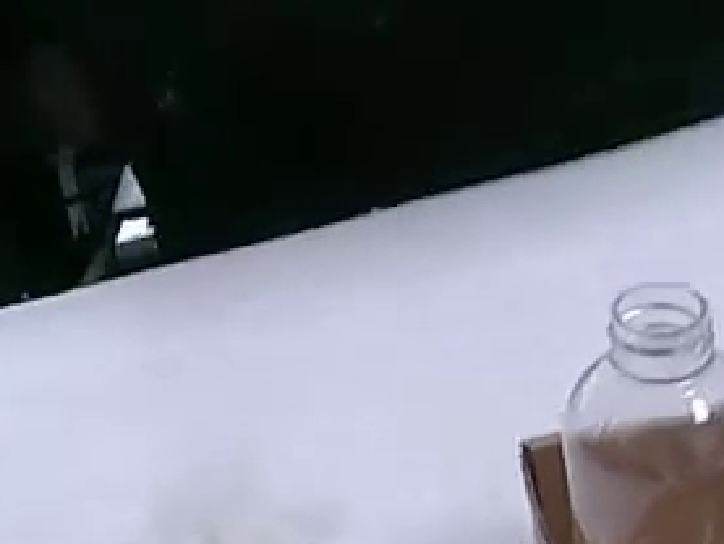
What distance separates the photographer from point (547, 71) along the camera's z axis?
70.4 cm

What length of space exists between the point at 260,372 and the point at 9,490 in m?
0.10

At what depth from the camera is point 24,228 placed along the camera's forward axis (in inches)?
78.85

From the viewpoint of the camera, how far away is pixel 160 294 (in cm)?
50.3

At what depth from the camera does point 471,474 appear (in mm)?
378

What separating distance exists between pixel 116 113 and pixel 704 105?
1.162ft

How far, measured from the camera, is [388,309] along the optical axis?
462 mm

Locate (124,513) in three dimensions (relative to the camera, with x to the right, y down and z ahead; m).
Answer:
(-0.081, 0.083, 0.393)

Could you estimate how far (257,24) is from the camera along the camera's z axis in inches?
25.89

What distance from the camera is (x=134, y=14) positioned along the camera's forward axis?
2.120 ft

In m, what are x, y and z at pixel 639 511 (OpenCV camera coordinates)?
(0.059, 0.051, 0.257)

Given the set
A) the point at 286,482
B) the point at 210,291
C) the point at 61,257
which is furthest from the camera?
the point at 61,257

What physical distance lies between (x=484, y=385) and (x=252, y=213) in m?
0.38

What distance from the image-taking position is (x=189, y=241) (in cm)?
78.9

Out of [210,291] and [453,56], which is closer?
[210,291]

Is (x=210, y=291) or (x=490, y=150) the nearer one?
(x=210, y=291)

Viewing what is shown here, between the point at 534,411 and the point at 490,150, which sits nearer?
the point at 534,411

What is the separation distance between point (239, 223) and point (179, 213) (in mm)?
40

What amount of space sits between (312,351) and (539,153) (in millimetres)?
337

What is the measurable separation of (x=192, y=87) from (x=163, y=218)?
0.11 meters

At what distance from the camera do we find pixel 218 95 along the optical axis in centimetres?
69.5

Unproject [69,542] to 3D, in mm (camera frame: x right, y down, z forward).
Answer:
(-99, 92, 387)

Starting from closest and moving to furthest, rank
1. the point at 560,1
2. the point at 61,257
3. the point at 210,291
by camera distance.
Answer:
1. the point at 210,291
2. the point at 560,1
3. the point at 61,257
